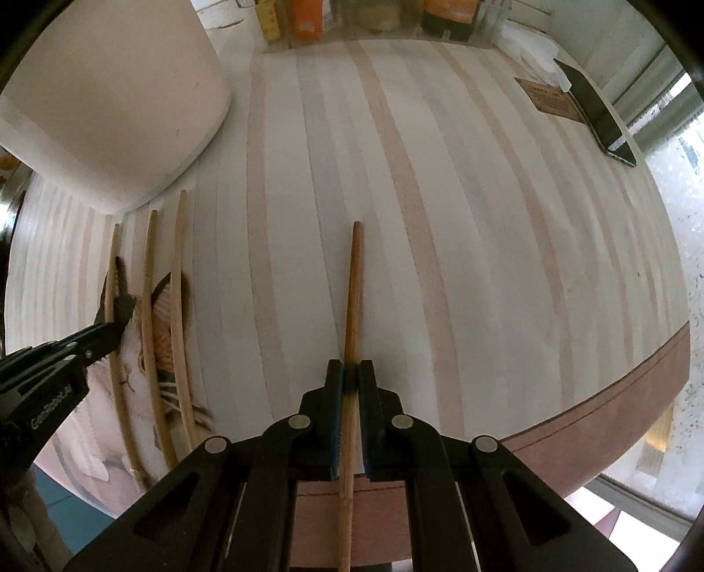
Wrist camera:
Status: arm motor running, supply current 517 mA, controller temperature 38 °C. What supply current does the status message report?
517 mA
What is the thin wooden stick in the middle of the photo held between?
The black gripper's jaws
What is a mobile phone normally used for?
It is normally used for making calls, sending messages and going online.
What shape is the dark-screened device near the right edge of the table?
It is a flat, thin rectangle.
How far off is the desk at (440, 220) from pixel (427, 302)?
around 1.8 inches
